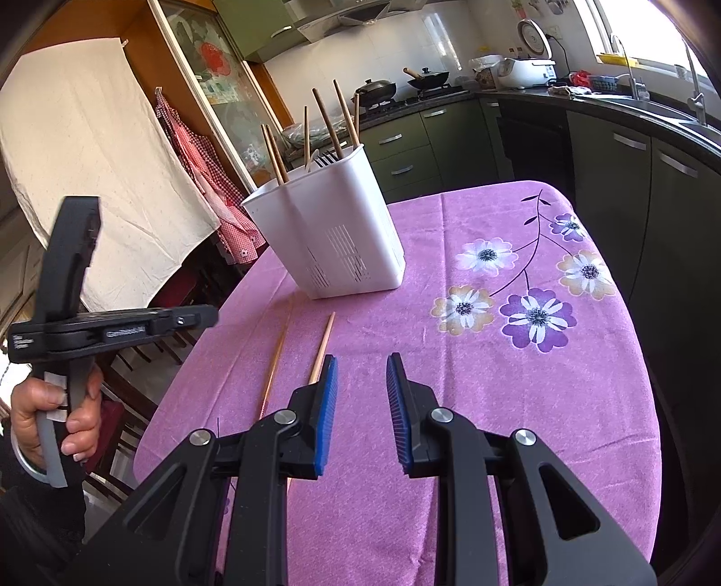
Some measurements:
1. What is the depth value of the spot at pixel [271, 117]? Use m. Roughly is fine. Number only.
1.58
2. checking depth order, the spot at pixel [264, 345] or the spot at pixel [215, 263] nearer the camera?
spot at pixel [264, 345]
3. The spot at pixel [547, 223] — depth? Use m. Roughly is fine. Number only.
0.29
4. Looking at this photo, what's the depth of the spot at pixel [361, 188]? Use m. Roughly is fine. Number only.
0.24
